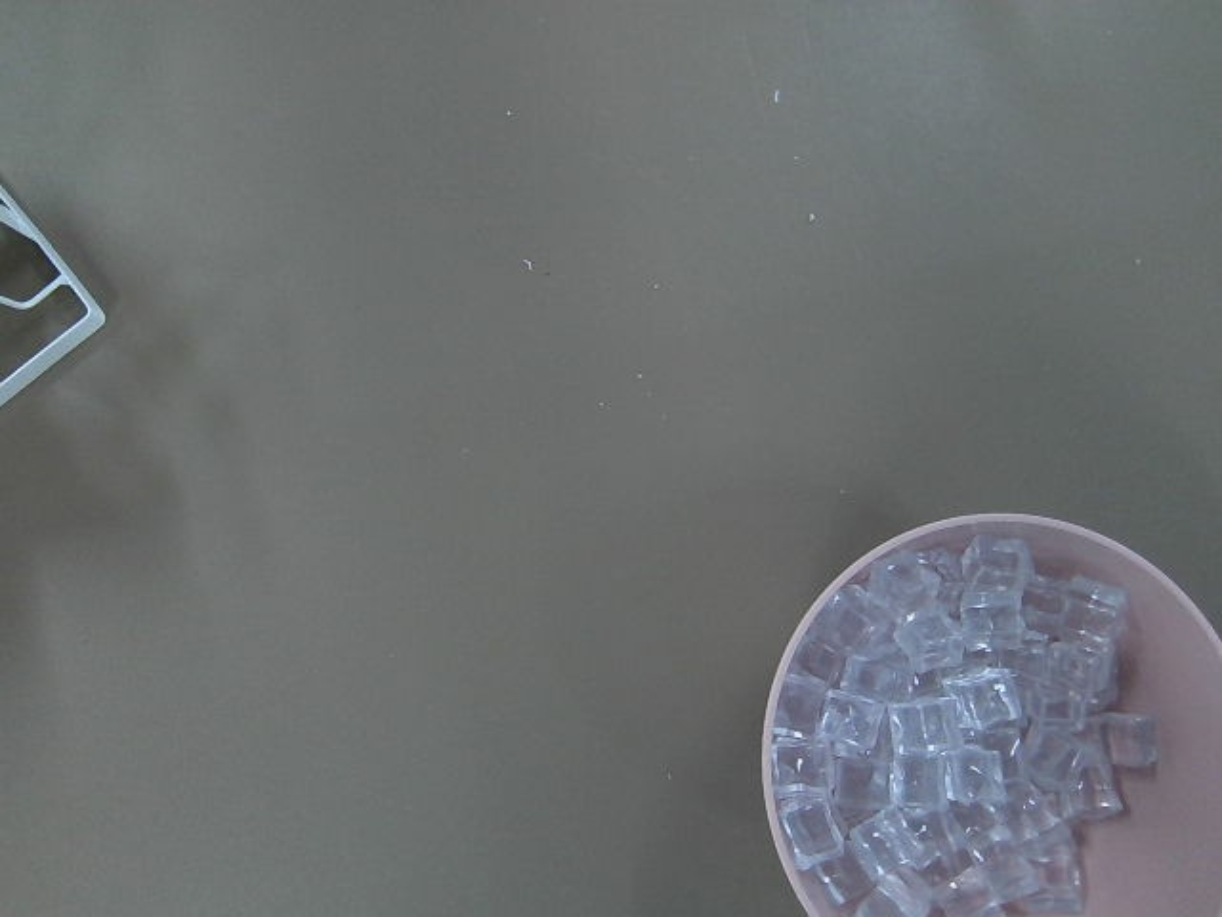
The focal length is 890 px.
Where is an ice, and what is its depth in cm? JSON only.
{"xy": [808, 820], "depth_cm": 36.6}
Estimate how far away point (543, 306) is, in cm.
47.1
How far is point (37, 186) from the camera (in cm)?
47.7
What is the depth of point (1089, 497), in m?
0.46
